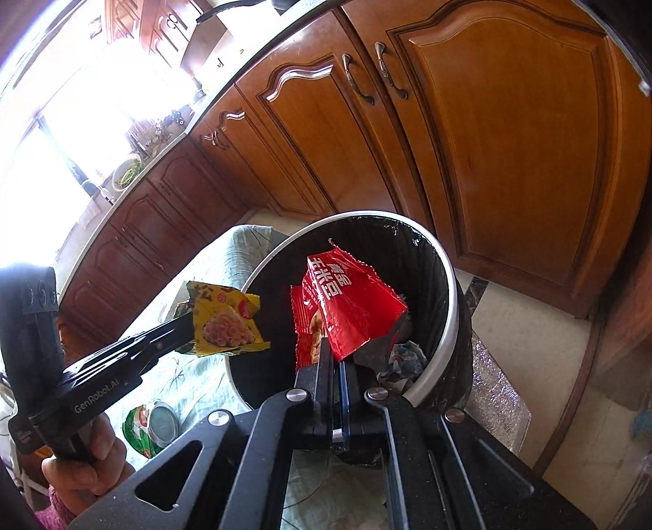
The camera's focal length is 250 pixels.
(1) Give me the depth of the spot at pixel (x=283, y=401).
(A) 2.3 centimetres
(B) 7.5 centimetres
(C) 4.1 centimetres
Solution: (B) 7.5 centimetres
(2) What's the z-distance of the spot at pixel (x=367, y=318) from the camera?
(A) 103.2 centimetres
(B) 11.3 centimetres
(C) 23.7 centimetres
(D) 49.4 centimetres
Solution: (B) 11.3 centimetres
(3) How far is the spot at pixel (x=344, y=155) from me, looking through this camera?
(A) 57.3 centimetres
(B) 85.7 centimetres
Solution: (A) 57.3 centimetres
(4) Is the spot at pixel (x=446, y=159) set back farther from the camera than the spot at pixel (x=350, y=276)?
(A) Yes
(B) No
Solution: (A) Yes
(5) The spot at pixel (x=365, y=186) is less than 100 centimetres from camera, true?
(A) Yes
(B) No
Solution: (A) Yes
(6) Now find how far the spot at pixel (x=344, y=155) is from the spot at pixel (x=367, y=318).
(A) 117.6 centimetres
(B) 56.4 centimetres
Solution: (B) 56.4 centimetres
